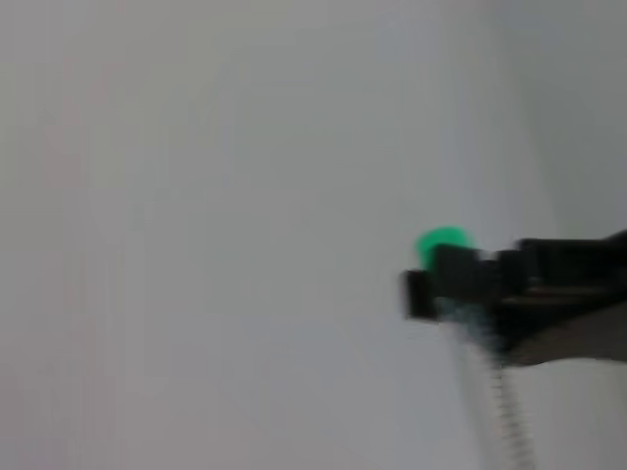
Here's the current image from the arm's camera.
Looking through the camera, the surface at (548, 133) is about sixty-four centimetres away.
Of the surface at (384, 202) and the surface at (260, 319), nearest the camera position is the surface at (260, 319).
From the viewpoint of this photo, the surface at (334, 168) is fifty centimetres away.
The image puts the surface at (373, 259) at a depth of forty-nine centimetres.
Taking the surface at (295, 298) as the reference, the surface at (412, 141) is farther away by eleven centimetres.
